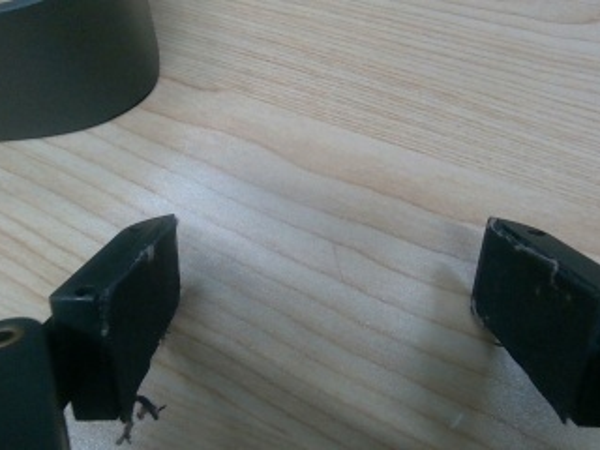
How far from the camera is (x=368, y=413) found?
0.115m

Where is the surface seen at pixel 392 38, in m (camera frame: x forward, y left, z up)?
(0.189, -0.043, 0.086)

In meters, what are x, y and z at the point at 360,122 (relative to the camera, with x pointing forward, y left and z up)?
(0.165, -0.024, 0.041)

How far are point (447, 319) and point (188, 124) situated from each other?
0.119 metres

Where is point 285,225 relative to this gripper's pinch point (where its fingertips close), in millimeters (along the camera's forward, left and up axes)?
(29, 10, 6)

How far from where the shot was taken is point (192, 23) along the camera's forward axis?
191 mm

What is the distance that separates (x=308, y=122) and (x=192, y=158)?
1.89 inches

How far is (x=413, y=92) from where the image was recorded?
17.3cm

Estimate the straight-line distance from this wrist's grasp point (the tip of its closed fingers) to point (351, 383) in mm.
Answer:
41

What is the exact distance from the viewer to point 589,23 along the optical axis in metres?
0.196

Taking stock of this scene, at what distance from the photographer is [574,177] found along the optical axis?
6.08 inches

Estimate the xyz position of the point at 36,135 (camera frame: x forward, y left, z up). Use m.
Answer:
(0.156, 0.104, 0.035)

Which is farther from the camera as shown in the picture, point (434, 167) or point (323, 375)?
point (434, 167)

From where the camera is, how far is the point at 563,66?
18.2 centimetres

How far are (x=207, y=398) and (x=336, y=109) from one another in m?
0.118

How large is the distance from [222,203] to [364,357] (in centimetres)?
7.1

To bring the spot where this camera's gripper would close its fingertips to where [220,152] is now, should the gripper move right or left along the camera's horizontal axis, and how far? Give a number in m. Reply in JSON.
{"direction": "left", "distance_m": 0.036}

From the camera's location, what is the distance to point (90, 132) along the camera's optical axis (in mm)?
160

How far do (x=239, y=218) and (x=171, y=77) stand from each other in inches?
3.05

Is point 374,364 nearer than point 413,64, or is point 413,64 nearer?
point 374,364

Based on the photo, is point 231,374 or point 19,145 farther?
point 19,145

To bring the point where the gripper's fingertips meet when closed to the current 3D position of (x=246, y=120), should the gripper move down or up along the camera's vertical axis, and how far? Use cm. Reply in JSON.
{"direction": "up", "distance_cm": 4.8}

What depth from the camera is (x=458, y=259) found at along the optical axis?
138mm

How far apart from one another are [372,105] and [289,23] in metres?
0.062

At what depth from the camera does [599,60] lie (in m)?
0.184
